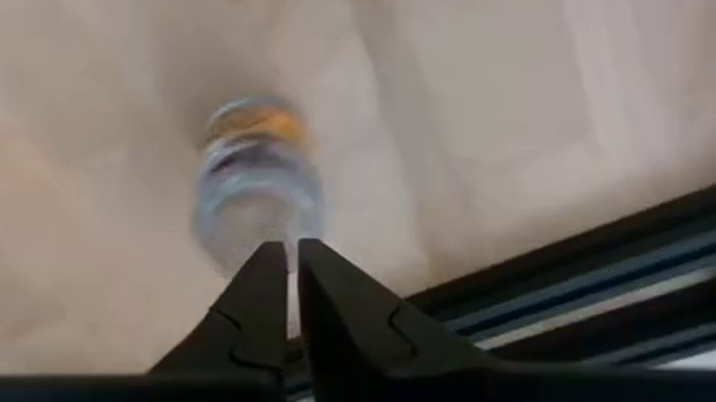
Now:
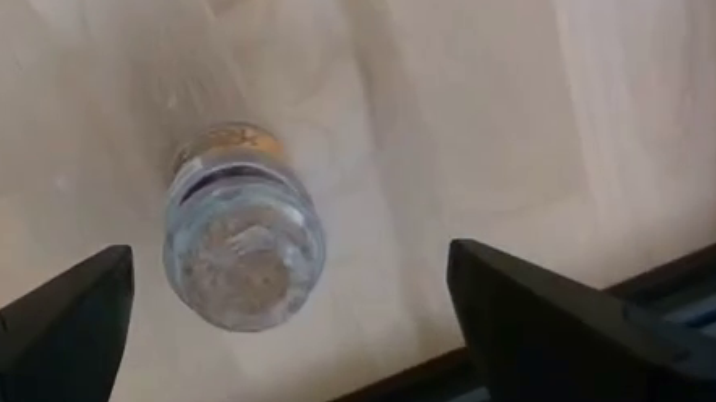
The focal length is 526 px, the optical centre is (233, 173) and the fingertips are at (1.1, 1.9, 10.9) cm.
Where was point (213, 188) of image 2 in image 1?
[229, 171]
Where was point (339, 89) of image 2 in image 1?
[346, 60]
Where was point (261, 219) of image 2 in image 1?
[266, 200]
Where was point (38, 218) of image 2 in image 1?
[100, 183]
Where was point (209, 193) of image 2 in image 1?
[226, 175]
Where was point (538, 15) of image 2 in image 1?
out of view
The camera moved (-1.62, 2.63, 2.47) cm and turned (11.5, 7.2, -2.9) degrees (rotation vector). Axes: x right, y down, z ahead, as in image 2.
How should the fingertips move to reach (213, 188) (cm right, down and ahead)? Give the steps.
Same point in image 1: (229, 171)
Lens distortion: small
Without the rotation = (229, 171) rotated by (-11.5, -7.2, 2.9) degrees = (159, 277)
Disparity in y = 277 - 188 = 89 px
Pixels from centre = 277 - 173 = 104 px
Depth = (focal length * move down - pixels from centre * move ahead) / disparity = (526 * 2.63 - 104 * 2.47) / 89 = (1383.38 - 256.88) / 89 = 1126.5 / 89 = 12.7 cm
Right of the camera = (x - centre x) * depth / focal length = (213 - 233) * 12.7 / 526 = -0.5 cm
Down from the camera = (y - centre y) * depth / focal length = (188 - 173) * 12.7 / 526 = 0.4 cm
Offset = (right, down, depth) - fingertips = (-0.5, 0.4, 12.7) - (1.1, 1.9, 10.9) = (-1.6, -1.5, 1.8) cm
Between the fingers? no
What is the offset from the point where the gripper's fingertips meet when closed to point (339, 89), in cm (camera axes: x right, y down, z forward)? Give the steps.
Same point in image 1: (346, 60)
Lens distortion: small
Without the rotation = (346, 60) rotated by (-11.5, -7.2, 2.9) degrees = (279, 172)
Disparity in y = 172 - 89 = 83 px
Pixels from centre = 172 - 173 = -1 px
Depth = (focal length * move down - pixels from centre * move ahead) / disparity = (526 * 2.63 - (-1) * 2.47) / 83 = (1383.38 - (-2.47)) / 83 = 1385.85 / 83 = 16.7 cm
Right of the camera = (x - centre x) * depth / focal length = (339 - 233) * 16.7 / 526 = 3.4 cm
Down from the camera = (y - centre y) * depth / focal length = (89 - 173) * 16.7 / 526 = -2.7 cm
Offset = (right, down, depth) - fingertips = (3.4, -2.7, 16.7) - (1.1, 1.9, 10.9) = (2.3, -4.6, 5.8) cm
Between the fingers? no
